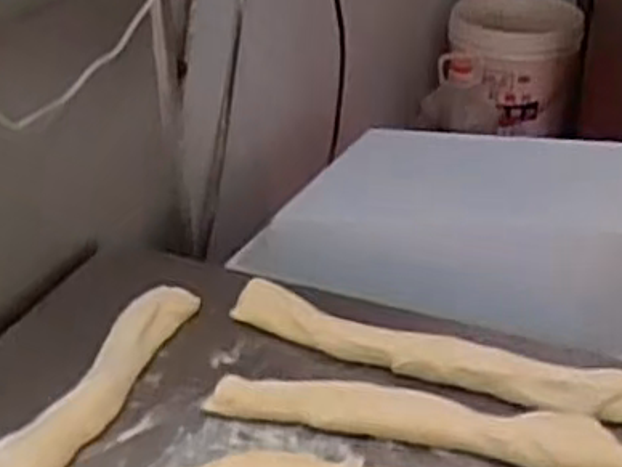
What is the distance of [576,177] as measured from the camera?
1.260m

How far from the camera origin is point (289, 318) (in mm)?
973

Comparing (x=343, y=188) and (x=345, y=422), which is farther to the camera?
(x=343, y=188)

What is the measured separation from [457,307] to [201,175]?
1.375 ft

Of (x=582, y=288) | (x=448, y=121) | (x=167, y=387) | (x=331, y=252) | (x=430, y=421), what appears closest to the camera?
(x=430, y=421)

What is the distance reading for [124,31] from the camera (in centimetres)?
114.8

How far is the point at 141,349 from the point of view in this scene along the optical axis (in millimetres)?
989

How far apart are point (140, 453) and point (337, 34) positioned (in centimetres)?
139.5

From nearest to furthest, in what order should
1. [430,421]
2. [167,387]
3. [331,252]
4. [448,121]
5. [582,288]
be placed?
[430,421] → [167,387] → [582,288] → [331,252] → [448,121]

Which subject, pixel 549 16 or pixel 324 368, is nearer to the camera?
pixel 324 368

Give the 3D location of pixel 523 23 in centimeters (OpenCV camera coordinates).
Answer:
(46.6, -46.1, 215.8)

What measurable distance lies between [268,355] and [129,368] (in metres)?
0.135

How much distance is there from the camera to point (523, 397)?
889mm

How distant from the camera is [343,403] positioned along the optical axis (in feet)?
2.819

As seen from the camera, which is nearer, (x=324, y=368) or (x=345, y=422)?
(x=345, y=422)

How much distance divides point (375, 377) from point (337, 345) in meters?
0.048

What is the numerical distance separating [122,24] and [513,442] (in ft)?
2.115

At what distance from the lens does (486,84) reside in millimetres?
2099

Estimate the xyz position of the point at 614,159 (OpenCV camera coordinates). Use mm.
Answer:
(383, -93, 1233)

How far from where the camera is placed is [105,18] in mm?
1109

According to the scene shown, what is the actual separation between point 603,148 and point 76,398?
0.733 m

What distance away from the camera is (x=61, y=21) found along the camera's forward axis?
1100 millimetres

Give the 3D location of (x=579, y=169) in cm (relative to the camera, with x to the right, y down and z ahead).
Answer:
(34.6, -8.3, 126.1)
